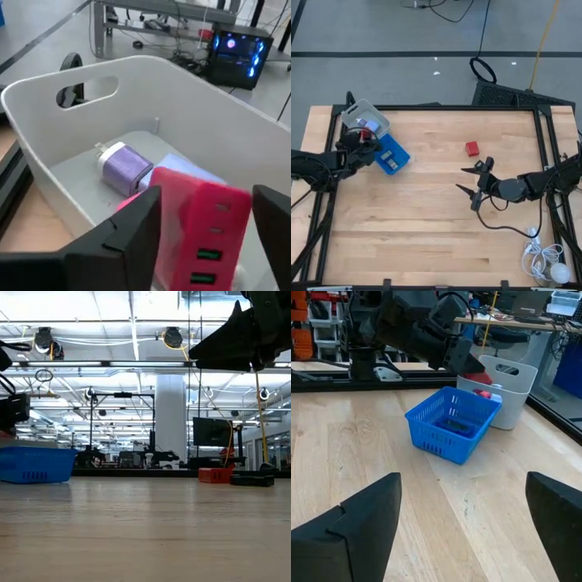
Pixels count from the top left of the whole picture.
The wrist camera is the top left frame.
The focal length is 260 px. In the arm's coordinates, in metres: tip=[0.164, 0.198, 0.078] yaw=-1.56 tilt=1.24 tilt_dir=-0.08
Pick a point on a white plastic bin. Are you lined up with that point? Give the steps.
White plastic bin: at (275, 154)
Going straight down, the gripper lands at: (163, 287)
Gap right in the picture ≈ 0.070 m
Gap up in the picture ≈ 0.077 m
Picture right, in the arm's axes = (cos(yaw), sin(yaw)) = (cos(-1.56), sin(-1.56)) = (0.011, -1.000)
Picture up, in the arm's axes = (-sin(yaw), cos(yaw)) = (1.000, 0.011)
Move = gap right × picture right + gap up × picture up = 0.070 × (0.011, -1.000) + 0.077 × (1.000, 0.011) = (0.078, -0.069) m
New position = tip + move = (0.164, 0.198) + (0.078, -0.069) = (0.242, 0.129) m
Distance to move = √(0.078² + (-0.069)²) = 0.104 m
Lined up (within 0.02 m)? 0.104 ≥ 0.02, so no
